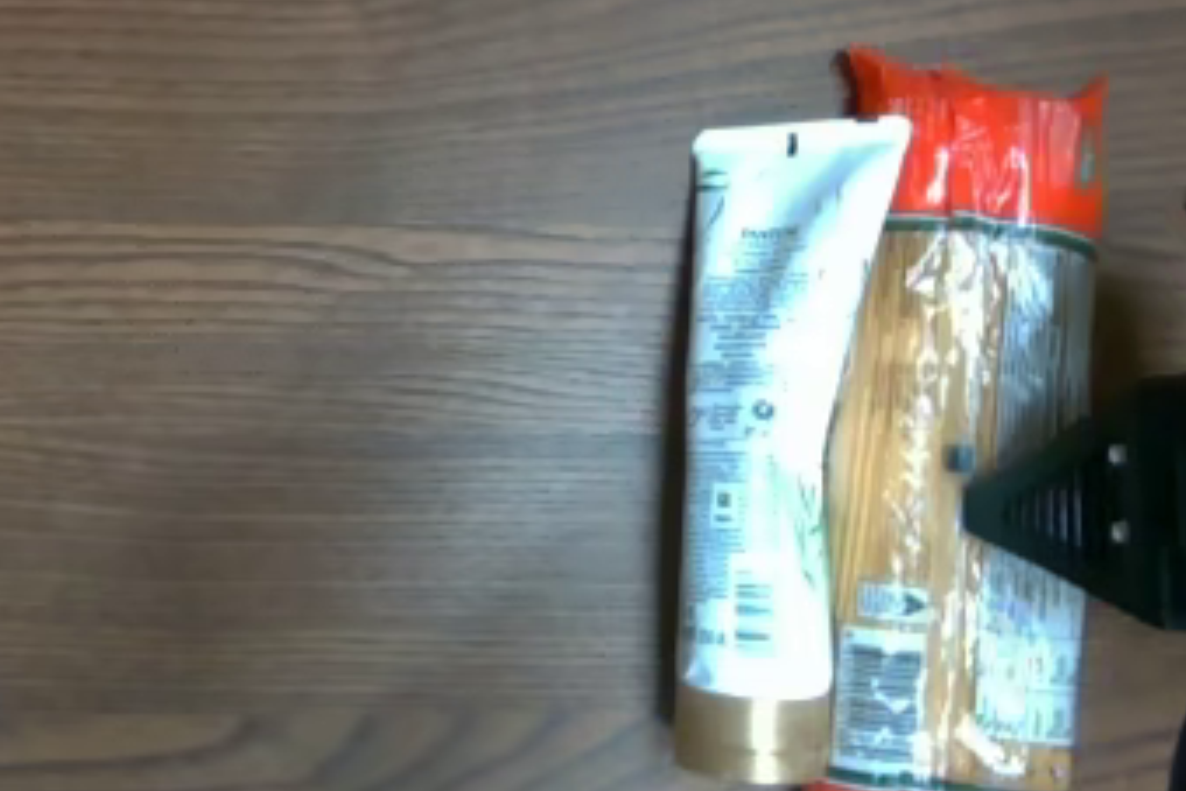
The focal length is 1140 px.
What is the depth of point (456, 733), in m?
0.375
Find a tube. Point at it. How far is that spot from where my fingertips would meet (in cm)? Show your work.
Where the fingertips would meet: at (546, 741), depth: about 9.5 cm
Tube: at (795, 180), depth: about 37.3 cm
Forward = object depth - fingertip depth = 37.3 - 9.5 = 27.8 cm
Right of the fingertips: about 7.9 cm
Down from the fingertips: about -8.6 cm
Distance = sqrt(forward^2 + right^2 + down^2) = sqrt(27.8^2 + 7.9^2 + (-8.6)^2) = 30.2 cm
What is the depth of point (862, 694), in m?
0.358
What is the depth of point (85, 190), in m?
0.384
